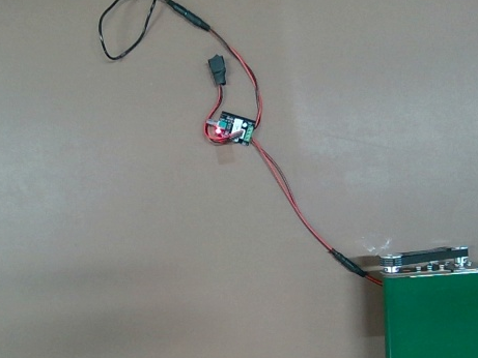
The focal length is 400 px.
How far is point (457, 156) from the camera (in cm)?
55.0
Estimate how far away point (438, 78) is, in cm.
54.2
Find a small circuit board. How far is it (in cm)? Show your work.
Position in the image: (229, 124)
Edge pixels: (217, 122), (251, 133)
Size in the image = sqrt((251 - 217)**2 + (133 - 122)**2) = 36 px
True size ~ 5.0 cm
Depth = focal length * true size / size in the image = 400 * 5.0 / 36 = 55.6 cm
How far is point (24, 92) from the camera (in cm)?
57.1
